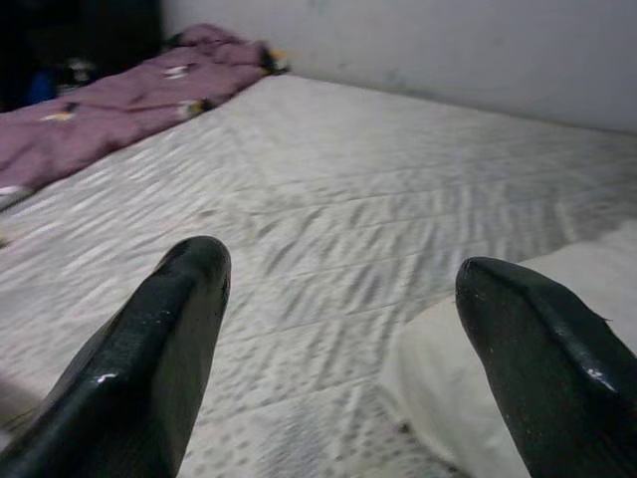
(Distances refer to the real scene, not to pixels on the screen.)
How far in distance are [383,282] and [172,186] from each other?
0.50m

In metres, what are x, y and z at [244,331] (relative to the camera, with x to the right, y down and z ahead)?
(-0.103, 0.127, 0.559)

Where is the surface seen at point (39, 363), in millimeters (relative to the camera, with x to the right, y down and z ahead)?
(-351, 157, 509)

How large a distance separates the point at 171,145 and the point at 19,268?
1.572ft

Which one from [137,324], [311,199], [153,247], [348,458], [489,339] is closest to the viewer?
[137,324]

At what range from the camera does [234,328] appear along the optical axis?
22.17 inches

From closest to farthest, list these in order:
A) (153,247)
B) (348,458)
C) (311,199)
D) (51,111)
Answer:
(348,458) < (153,247) < (311,199) < (51,111)

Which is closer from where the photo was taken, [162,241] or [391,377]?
[391,377]

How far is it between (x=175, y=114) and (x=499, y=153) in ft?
2.96

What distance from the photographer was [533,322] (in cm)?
7.0

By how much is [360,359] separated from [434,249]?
0.29 metres

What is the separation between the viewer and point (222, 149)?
101.7 centimetres

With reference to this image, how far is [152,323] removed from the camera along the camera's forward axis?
6.3 centimetres

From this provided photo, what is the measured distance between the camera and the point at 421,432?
43.8 cm

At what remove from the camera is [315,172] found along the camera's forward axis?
941 millimetres

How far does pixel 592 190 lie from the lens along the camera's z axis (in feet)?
3.13

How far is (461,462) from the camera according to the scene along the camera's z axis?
1.312 ft

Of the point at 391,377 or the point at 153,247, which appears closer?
the point at 391,377

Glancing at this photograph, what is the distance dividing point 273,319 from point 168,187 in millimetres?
440

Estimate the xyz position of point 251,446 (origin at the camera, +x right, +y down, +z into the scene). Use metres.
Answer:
(-0.073, 0.224, 0.435)

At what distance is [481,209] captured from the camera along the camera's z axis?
85.4cm

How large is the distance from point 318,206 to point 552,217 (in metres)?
0.50

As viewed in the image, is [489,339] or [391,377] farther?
[391,377]
